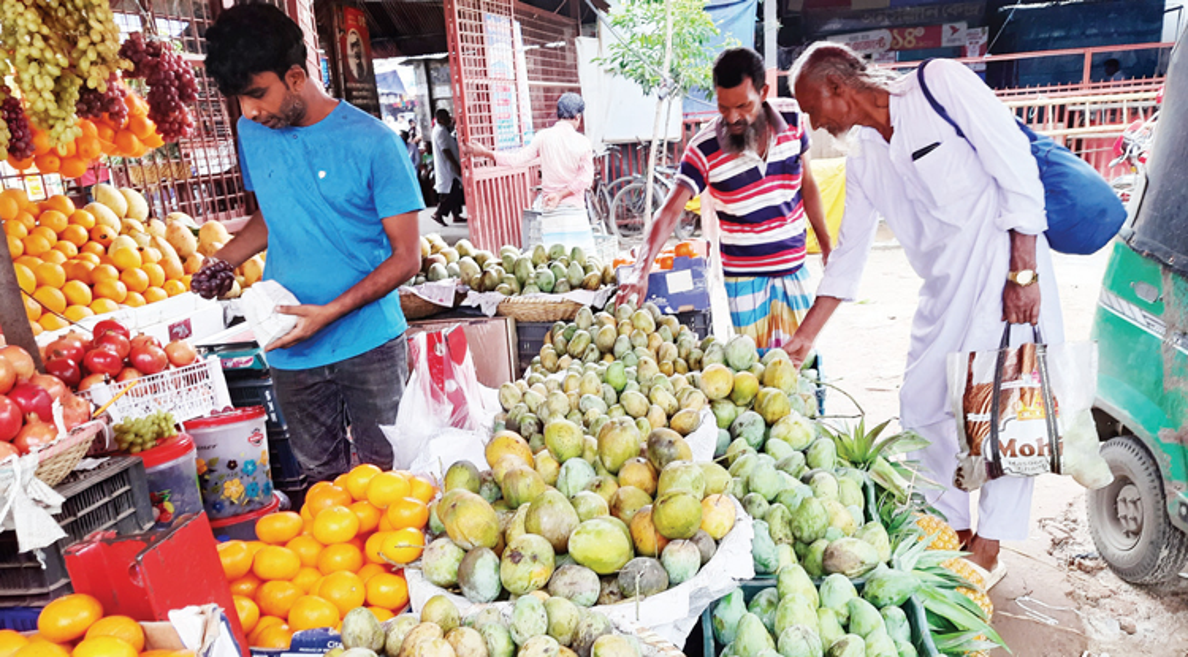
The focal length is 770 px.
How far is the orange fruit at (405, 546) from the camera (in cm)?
163.3
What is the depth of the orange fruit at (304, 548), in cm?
173.8
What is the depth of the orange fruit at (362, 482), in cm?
186.7
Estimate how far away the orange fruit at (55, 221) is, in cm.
381.4
